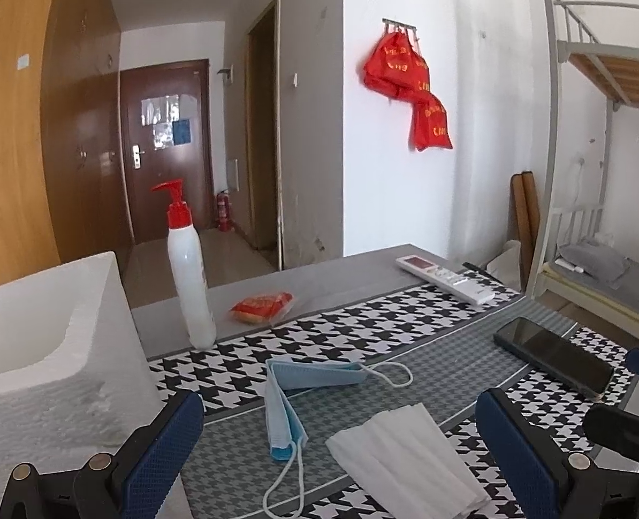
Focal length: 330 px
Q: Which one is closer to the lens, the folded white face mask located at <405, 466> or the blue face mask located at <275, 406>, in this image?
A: the folded white face mask
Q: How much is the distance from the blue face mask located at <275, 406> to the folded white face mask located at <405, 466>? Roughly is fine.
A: 5 inches
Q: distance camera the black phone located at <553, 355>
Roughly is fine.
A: 12 inches
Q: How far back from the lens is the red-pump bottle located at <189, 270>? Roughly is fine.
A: 13 inches
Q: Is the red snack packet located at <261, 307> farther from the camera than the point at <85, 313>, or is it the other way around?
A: the red snack packet located at <261, 307>
